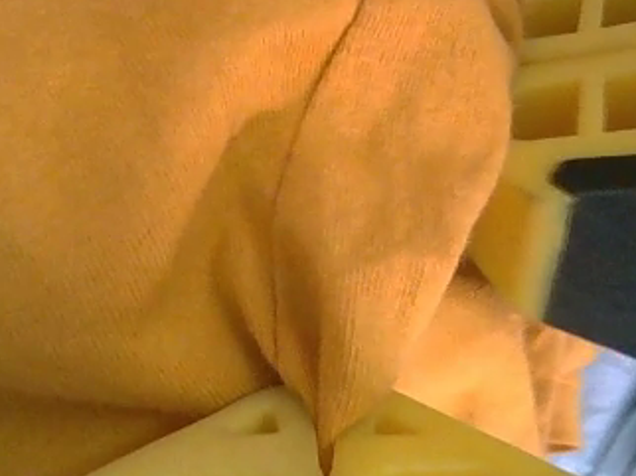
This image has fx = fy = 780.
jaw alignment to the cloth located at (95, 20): left: 25 mm and up: 47 mm
